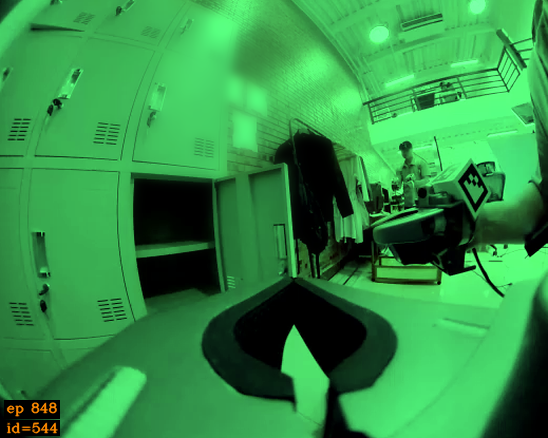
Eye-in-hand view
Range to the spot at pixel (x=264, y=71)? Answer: around 114.3 centimetres
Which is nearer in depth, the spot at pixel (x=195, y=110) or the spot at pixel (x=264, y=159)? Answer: the spot at pixel (x=195, y=110)
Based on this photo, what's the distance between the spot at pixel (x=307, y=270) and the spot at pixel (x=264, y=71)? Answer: around 197.1 centimetres
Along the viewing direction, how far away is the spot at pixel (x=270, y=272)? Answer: around 43.7 centimetres
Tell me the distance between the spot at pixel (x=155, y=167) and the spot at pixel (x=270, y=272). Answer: around 43.3 centimetres
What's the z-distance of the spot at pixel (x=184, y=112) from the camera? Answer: around 41.5 centimetres
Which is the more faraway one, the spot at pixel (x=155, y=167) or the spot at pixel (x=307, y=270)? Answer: the spot at pixel (x=307, y=270)
